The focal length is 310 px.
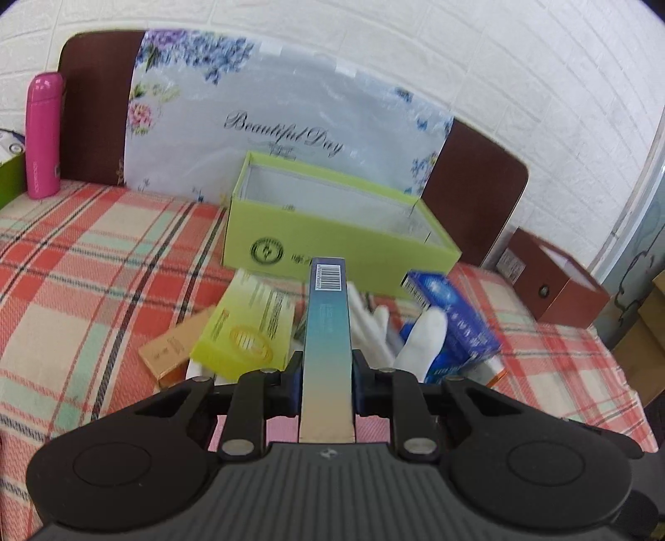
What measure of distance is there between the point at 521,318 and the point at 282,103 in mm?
531

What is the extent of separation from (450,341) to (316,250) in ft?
0.55

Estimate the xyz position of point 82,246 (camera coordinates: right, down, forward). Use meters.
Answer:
(-0.284, -0.040, 0.272)

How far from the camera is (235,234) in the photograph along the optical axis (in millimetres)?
306

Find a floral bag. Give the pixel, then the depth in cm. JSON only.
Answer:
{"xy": [270, 112], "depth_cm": 37.7}

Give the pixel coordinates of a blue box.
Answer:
(453,321)

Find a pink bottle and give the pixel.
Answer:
[42, 133]

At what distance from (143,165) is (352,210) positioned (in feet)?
1.11

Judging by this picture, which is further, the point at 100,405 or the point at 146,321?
the point at 146,321

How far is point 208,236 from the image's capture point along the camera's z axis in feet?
1.20

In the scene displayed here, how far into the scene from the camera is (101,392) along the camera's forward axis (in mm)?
178

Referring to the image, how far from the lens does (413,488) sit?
4.7 cm

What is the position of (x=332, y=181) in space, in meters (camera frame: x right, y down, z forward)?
(0.007, -0.148, 0.441)

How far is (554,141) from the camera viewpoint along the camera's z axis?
457mm

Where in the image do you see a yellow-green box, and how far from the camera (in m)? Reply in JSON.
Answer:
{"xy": [245, 329], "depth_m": 0.221}

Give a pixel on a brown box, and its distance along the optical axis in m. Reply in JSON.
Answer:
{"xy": [557, 287], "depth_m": 0.453}

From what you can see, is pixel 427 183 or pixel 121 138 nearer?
pixel 121 138

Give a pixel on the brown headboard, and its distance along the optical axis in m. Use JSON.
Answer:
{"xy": [474, 187], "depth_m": 0.488}

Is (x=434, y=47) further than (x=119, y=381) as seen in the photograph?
Yes

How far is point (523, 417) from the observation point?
61mm

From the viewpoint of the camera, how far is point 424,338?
0.637 feet

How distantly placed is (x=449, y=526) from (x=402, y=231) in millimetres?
494

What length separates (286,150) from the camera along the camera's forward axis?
417 millimetres
